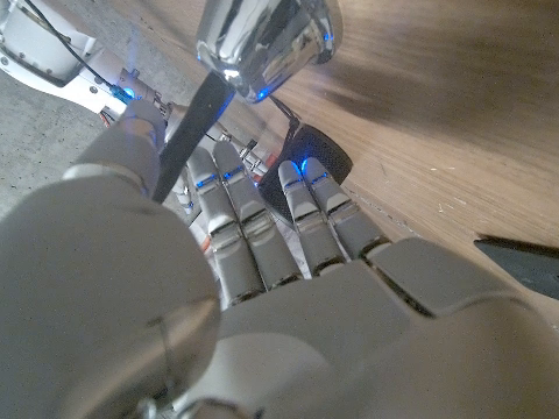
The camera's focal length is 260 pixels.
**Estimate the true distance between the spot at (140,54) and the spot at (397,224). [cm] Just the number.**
77.9

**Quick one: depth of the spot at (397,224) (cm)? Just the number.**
41.9

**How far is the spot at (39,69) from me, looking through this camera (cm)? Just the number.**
28.8

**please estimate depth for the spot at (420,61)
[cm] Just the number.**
10.7

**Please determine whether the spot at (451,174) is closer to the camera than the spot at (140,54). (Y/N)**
Y

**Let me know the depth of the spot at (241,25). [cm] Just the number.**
11.5

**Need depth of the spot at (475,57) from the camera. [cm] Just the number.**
9.0

